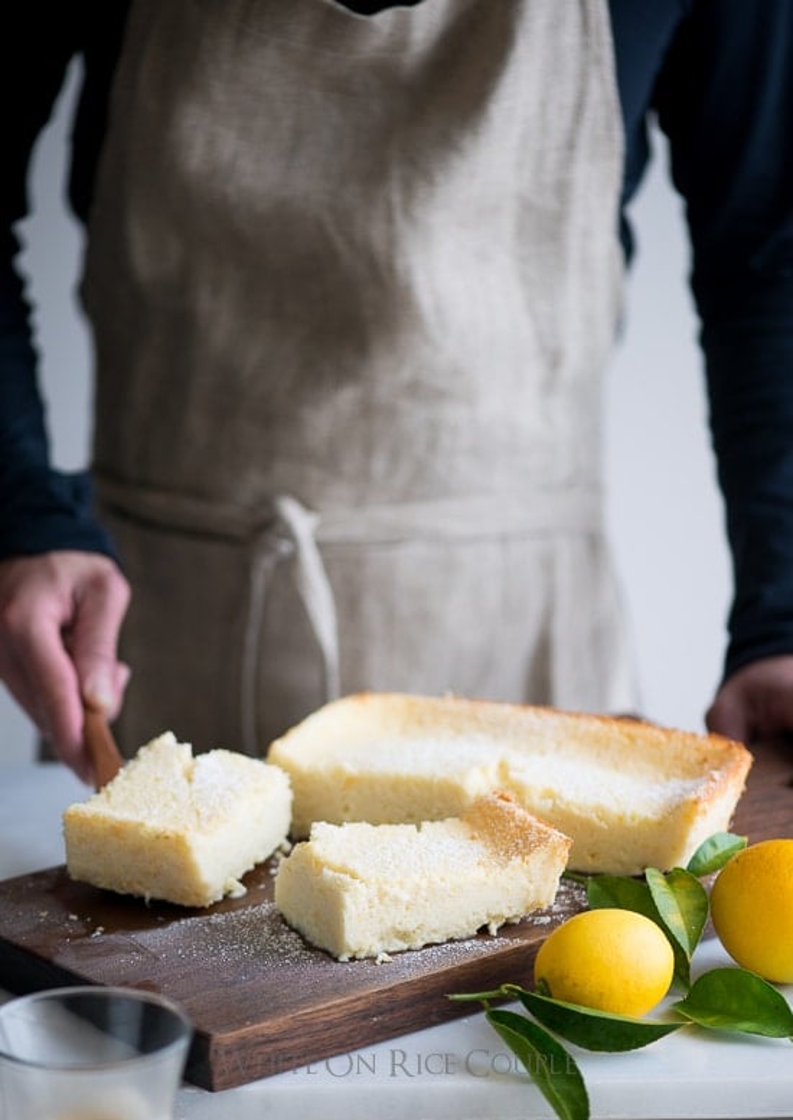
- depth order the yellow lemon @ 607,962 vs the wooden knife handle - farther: The wooden knife handle
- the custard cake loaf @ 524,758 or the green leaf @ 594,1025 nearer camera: The green leaf
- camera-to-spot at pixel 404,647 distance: 4.8 ft
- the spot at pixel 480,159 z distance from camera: 4.5 ft
